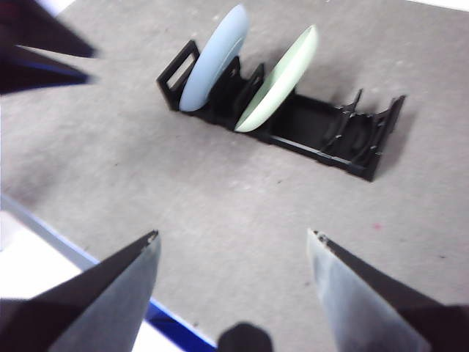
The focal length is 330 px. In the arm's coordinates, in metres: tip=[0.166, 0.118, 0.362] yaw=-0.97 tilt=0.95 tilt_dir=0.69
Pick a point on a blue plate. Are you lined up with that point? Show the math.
Blue plate: at (214, 57)
Where the gripper would land if it went straight down: (270, 342)
Error right in the picture ≈ -0.060 m
Error up in the picture ≈ 0.351 m
Picture right, in the arm's axes = (cos(yaw), sin(yaw)) = (cos(-0.97), sin(-0.97)) = (0.565, -0.825)
Picture up, in the arm's axes = (-sin(yaw), cos(yaw)) = (0.825, 0.565)
Move = error right * picture right + error up * picture up = -0.060 * (0.565, -0.825) + 0.351 * (0.825, 0.565) = (0.256, 0.248) m
Goal = tip + move = (0.166, 0.118) + (0.256, 0.248) = (0.422, 0.366) m
Length of the move = sqrt(0.256^2 + 0.248^2) = 0.356 m
Lined up (within 0.02 m)? 0.356 >= 0.02, so no
